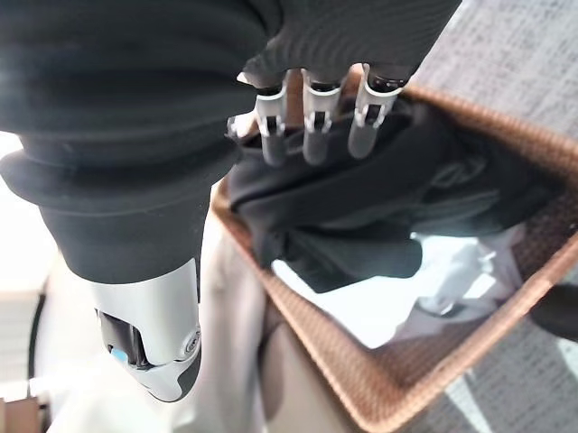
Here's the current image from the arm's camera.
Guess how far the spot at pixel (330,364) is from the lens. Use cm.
The range from the camera to the spot at pixel (330,364) is 29cm.
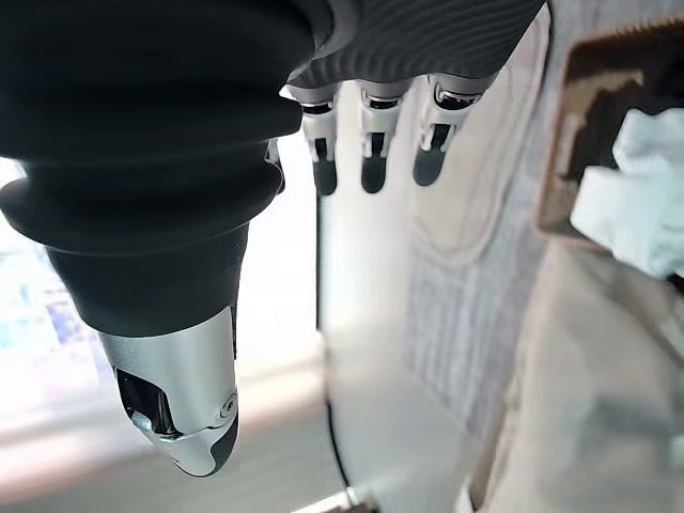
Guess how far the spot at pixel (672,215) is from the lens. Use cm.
The range from the camera to the spot at pixel (672,215) is 32cm.
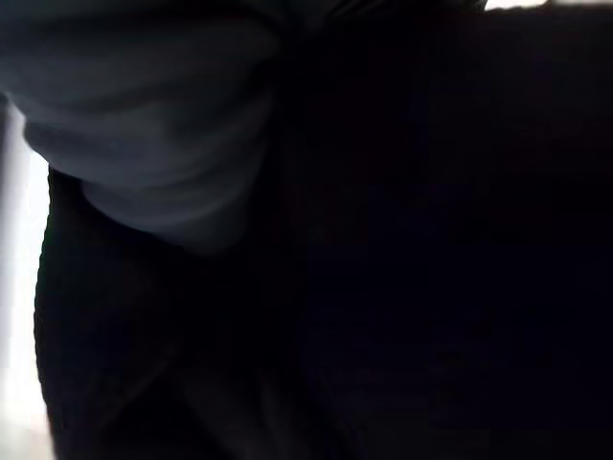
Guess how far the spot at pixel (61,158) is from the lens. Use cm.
The range from the camera to the spot at pixel (61,158) is 7cm.
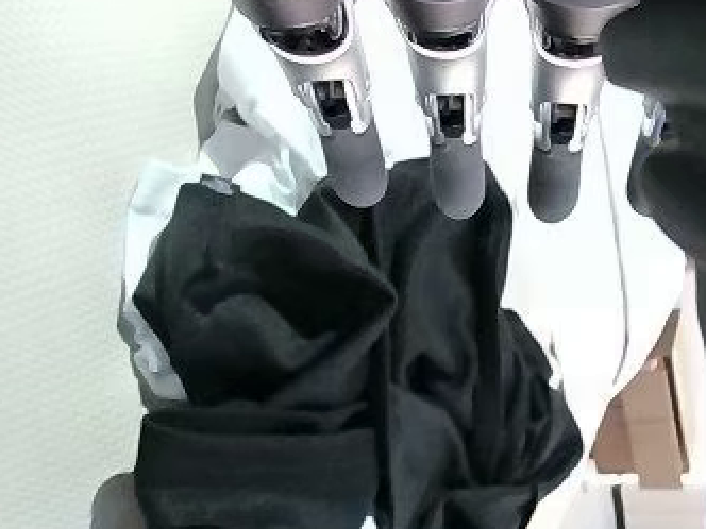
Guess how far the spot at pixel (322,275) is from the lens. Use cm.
The range from the camera to the spot at pixel (322,275) is 27cm.
